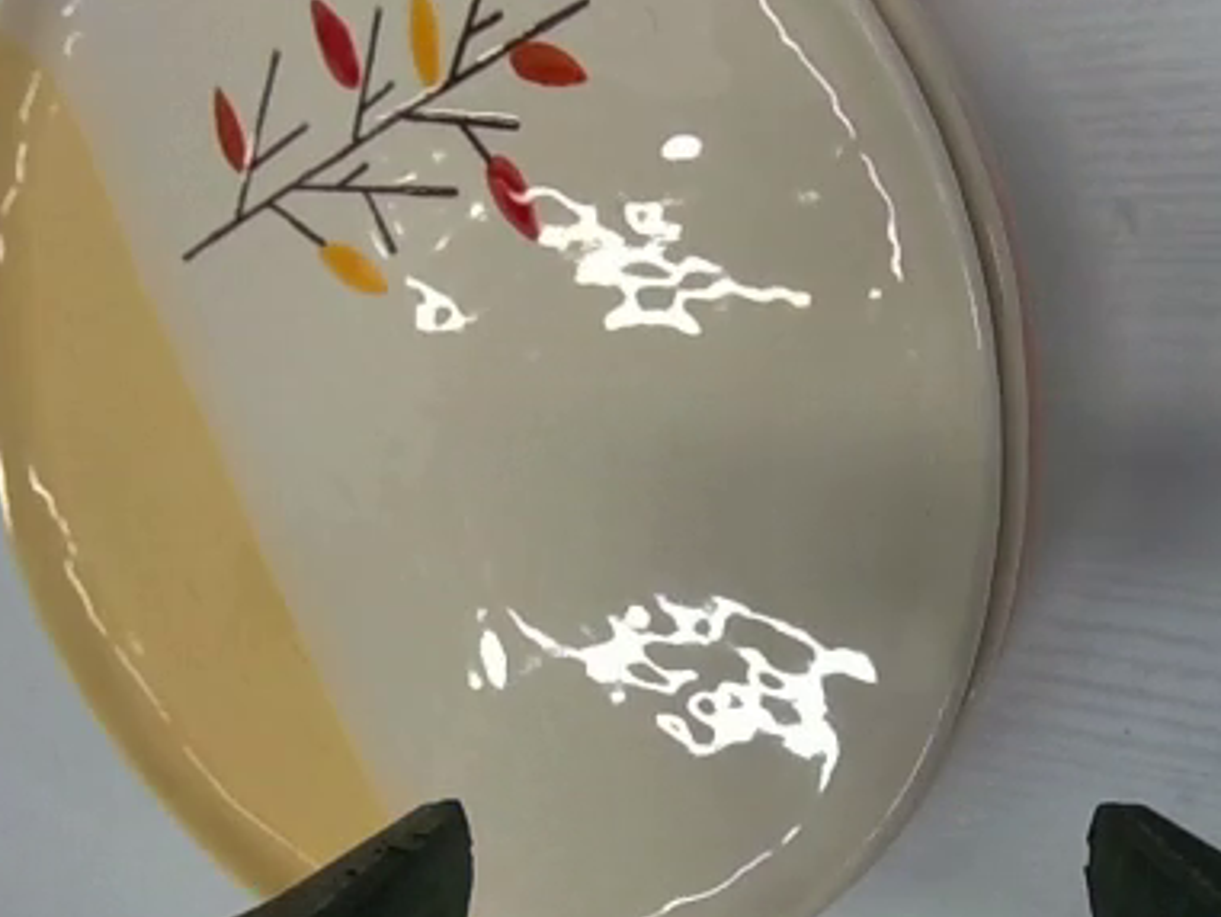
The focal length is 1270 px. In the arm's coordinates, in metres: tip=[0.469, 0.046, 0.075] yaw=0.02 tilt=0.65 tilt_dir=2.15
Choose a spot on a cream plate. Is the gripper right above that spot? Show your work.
Cream plate: pixel (491, 296)
Going straight down, the gripper lands at: (890, 709)
Offset right in the picture ≈ -0.067 m
Offset up in the picture ≈ 0.059 m
Picture right, in the arm's axes = (cos(yaw), sin(yaw)) = (cos(0.02), sin(0.02)) = (1.000, 0.020)
Picture up, in the arm's axes = (-sin(yaw), cos(yaw)) = (-0.020, 1.000)
Move = offset right × picture right + offset up × picture up = -0.067 × (1.000, 0.020) + 0.059 × (-0.020, 1.000) = (-0.068, 0.058) m
Target = tip + move = (0.469, 0.046) + (-0.068, 0.058) = (0.401, 0.104) m
Distance to move = √((-0.068)² + 0.058²) = 0.089 m
Lined up (within 0.02 m)? 0.089 ≥ 0.02, so no
